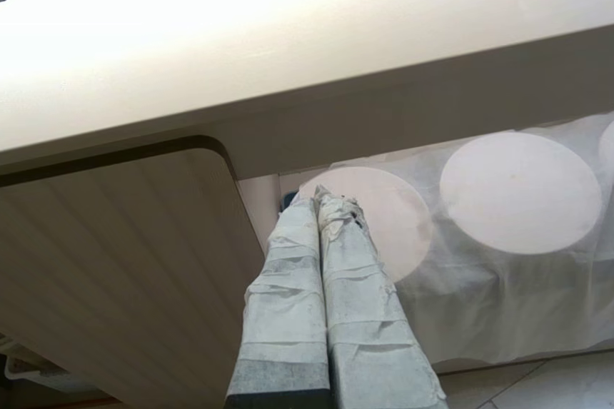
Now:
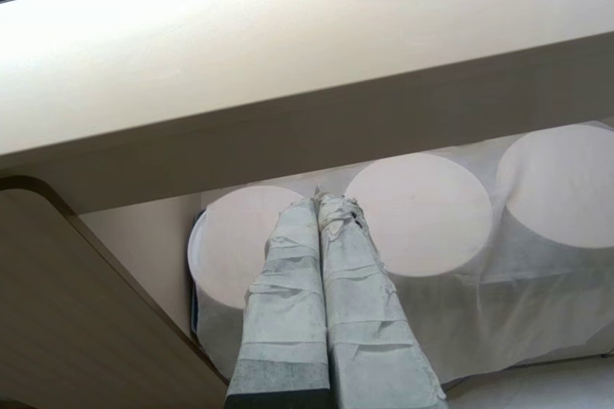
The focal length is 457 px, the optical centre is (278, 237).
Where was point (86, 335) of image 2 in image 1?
[197, 316]
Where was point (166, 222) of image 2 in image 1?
[268, 201]
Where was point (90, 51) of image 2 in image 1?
[261, 7]
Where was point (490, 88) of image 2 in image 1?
out of view
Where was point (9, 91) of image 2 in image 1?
[181, 48]
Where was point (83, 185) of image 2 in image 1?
[263, 145]
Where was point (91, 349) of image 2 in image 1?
[194, 332]
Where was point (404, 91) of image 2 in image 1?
out of view
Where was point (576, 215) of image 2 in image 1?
out of view
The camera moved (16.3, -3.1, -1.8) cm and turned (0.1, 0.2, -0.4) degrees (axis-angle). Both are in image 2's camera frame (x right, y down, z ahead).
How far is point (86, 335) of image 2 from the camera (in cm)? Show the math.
In image 1: (197, 316)
Lens distortion: small
With the camera's turn undone = (197, 316) rotated by (-0.1, -0.2, 0.4) degrees = (195, 316)
Disparity in x = 195 − 86 = 109 px
Pixels from centre = 195 − 278 = -83 px
Depth = (focal length × move right − pixels from centre × move ahead) ÷ disparity = (457 × 16.3 − (-83) × (-1.8)) ÷ 109 = (7449.1 − 149.4) ÷ 109 = 7299.7 ÷ 109 = 67.0 cm
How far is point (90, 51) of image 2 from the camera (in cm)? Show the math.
In image 1: (261, 7)
Lens distortion: small
With the camera's turn undone = (261, 7) rotated by (-0.1, -0.2, 0.4) degrees = (261, 8)
Disparity in x = 261 − 90 = 171 px
Pixels from centre = 261 − 278 = -17 px
Depth = (focal length × move right − pixels from centre × move ahead) ÷ disparity = (457 × 16.3 − (-17) × (-1.8)) ÷ 171 = (7449.1 − 30.6) ÷ 171 = 7418.5 ÷ 171 = 43.4 cm
